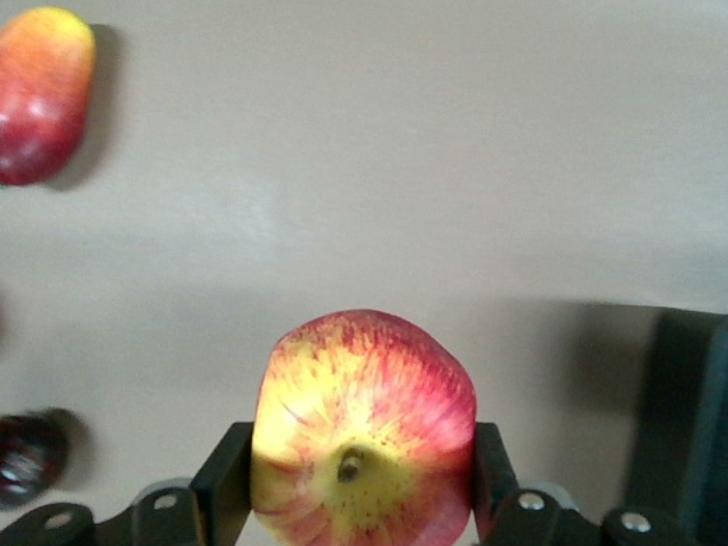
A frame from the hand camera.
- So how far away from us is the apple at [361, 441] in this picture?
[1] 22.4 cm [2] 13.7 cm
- [2] 13.7 cm
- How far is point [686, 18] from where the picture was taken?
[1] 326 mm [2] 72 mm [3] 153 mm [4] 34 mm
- [1] 326 mm
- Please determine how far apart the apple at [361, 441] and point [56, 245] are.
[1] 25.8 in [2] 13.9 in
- [2] 13.9 in
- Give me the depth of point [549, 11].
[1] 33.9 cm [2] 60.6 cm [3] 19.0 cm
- [1] 33.9 cm
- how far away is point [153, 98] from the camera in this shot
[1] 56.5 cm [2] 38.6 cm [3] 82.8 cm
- [2] 38.6 cm
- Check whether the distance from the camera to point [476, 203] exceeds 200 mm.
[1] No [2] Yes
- [2] Yes
